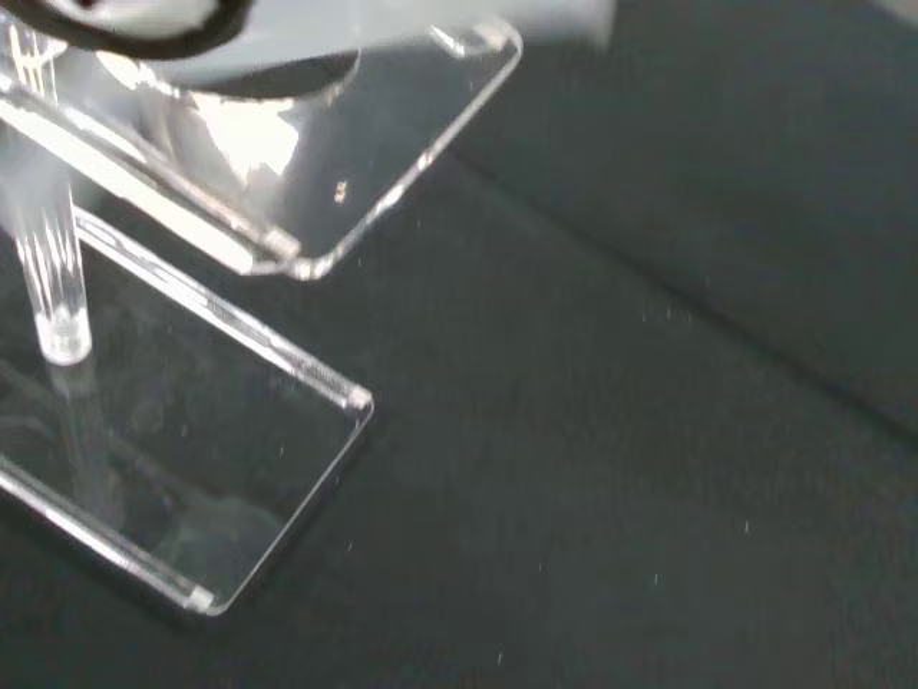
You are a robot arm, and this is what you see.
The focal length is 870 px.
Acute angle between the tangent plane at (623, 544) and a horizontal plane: 0°
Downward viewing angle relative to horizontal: 55°
